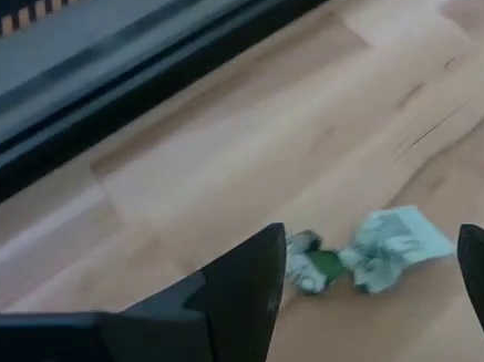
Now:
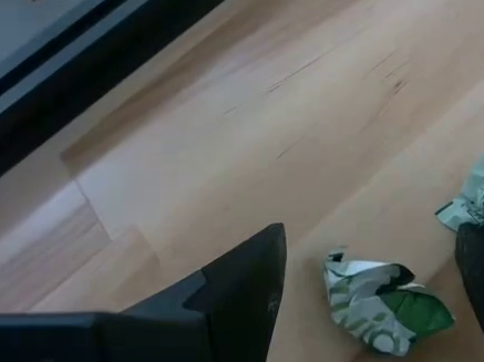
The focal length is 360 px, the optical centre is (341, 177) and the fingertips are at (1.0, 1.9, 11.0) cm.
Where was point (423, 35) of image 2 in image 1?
[346, 101]
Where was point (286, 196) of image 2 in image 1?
[251, 199]
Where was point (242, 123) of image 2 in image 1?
[224, 150]
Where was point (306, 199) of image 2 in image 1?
[264, 201]
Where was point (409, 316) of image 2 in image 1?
[322, 265]
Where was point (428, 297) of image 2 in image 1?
[332, 254]
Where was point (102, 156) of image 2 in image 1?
[121, 167]
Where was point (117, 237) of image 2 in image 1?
[129, 222]
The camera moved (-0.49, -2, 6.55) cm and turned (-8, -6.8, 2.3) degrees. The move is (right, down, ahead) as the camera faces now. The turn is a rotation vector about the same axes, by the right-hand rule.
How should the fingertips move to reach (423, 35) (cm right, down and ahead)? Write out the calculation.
In image 1: (346, 101)
Lens distortion: small
Without the rotation = (346, 101) rotated by (8, 6.8, -2.3) degrees = (386, 45)
Parallax in x = 386 - 423 = -37 px
Pixels from centre = 386 - 341 = 45 px
Depth = (focal length · move right - pixels from centre · move ahead) / parallax = (360 · (-0.49) - 45 · 6.55) / (-37) = (-176.4 - 294.75) / (-37) = -471.15 / (-37) = 12.7 cm
Right of the camera = (x - centre x) · depth / focal length = (423 - 341) · 12.7 / 360 = 2.9 cm
Down from the camera = (y - centre y) · depth / focal length = (35 - 177) · 12.7 / 360 = -5.0 cm
From the fingertips = (right, down, depth) - fingertips = (2.9, -5.0, 12.7) - (1.0, 1.9, 11.0) = (1.9, -6.9, 1.7) cm
Between the fingers? no
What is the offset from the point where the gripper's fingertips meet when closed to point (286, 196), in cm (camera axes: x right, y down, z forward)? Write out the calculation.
In image 1: (251, 199)
Lens distortion: small
Without the rotation = (251, 199) rotated by (8, 6.8, -2.3) degrees = (295, 151)
Parallax in y = 151 - 196 = -45 px
Pixels from centre = 151 - 177 = -26 px
Depth = (focal length · move down - pixels from centre · move ahead) / parallax = (360 · (-2) - (-26) · 6.55) / (-45) = (-720 - (-170.3)) / (-45) = -549.7 / (-45) = 12.2 cm
Right of the camera = (x - centre x) · depth / focal length = (286 - 341) · 12.2 / 360 = -1.9 cm
Down from the camera = (y - centre y) · depth / focal length = (196 - 177) · 12.2 / 360 = 0.6 cm
From the fingertips = (right, down, depth) - fingertips = (-1.9, 0.6, 12.2) - (1.0, 1.9, 11.0) = (-2.9, -1.3, 1.2) cm
Between the fingers? no
